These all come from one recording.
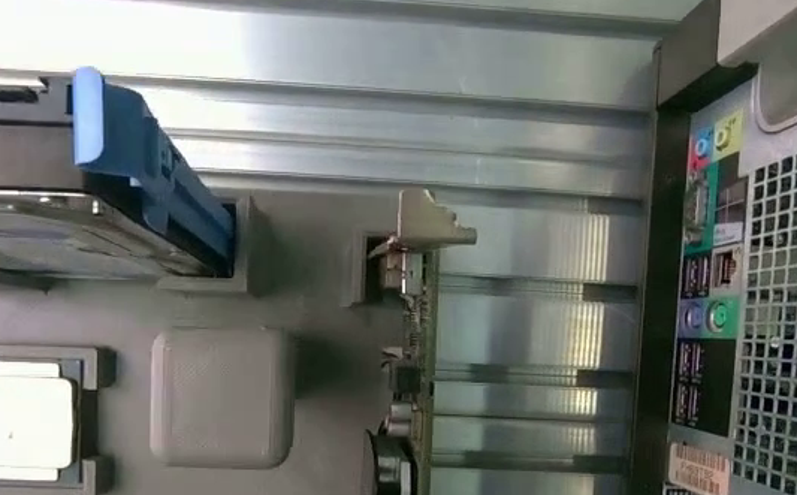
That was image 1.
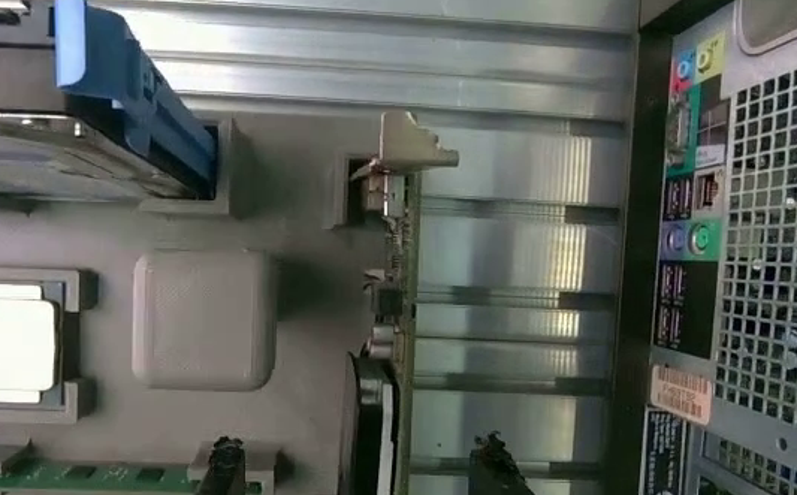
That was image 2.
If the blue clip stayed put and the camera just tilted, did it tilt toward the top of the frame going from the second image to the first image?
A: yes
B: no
A
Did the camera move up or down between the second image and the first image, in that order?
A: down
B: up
B
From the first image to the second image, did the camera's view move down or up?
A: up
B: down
B
